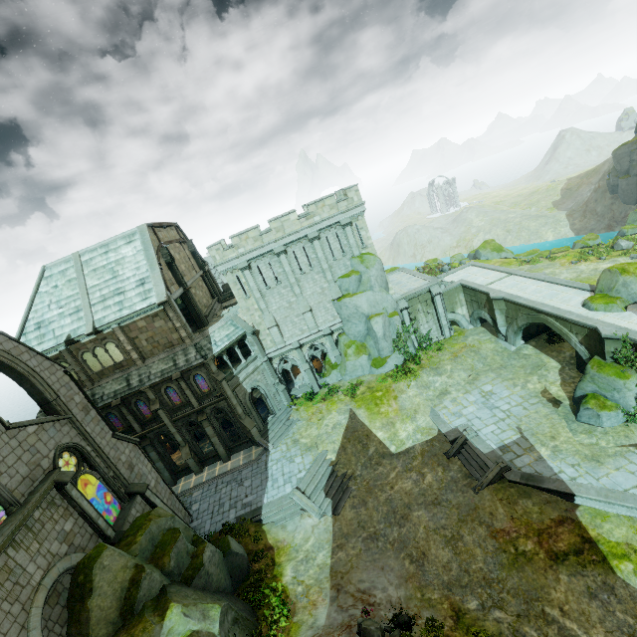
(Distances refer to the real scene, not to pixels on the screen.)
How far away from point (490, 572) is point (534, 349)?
56.7 feet

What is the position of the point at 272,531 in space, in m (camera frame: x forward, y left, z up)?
(20.80, 3.02, -13.94)

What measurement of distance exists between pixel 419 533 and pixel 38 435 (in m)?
20.5

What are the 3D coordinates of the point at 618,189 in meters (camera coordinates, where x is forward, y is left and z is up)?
(55.97, -52.73, 22.65)

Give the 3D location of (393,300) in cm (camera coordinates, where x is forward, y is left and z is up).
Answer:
(2955, -697, 171)

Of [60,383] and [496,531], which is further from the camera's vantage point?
[60,383]

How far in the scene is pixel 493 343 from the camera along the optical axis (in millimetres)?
28828

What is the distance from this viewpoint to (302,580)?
17.3 metres

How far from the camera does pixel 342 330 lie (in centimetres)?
3088

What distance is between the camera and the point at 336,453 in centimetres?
2434

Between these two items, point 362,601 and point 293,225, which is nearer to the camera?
point 362,601

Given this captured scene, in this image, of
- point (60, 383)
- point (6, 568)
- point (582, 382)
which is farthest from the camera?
point (582, 382)

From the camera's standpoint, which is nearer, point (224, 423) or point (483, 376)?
point (483, 376)

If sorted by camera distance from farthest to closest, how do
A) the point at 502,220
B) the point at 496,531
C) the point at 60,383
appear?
the point at 502,220, the point at 60,383, the point at 496,531

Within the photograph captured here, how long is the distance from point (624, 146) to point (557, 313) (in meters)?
55.7

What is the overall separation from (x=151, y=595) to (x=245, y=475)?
1209cm

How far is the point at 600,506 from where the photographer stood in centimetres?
1556

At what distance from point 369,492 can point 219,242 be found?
72.7ft

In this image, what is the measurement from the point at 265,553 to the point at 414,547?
28.9 ft

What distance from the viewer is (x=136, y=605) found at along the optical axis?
43.4ft

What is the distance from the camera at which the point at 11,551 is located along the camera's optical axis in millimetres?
12078

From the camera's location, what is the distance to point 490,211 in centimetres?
7825

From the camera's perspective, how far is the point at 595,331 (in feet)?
62.1
